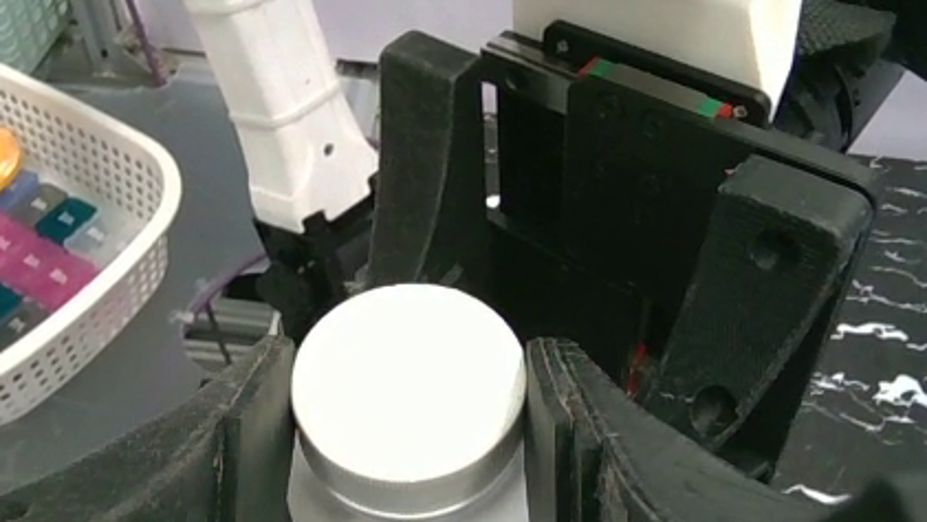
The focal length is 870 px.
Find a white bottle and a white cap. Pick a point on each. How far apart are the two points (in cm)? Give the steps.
White bottle: at (408, 509), depth ≈ 13.4 cm
White cap: at (408, 377), depth ≈ 14.1 cm
Offset across the image ≈ 2.0 cm
Depth offset = 14.1 - 13.4 = 0.7 cm
Distance = √(offset across the image² + depth offset²) = √(2.0² + 0.7²) = 2.1 cm
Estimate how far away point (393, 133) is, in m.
0.189
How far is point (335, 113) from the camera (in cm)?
46.5
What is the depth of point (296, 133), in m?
0.451
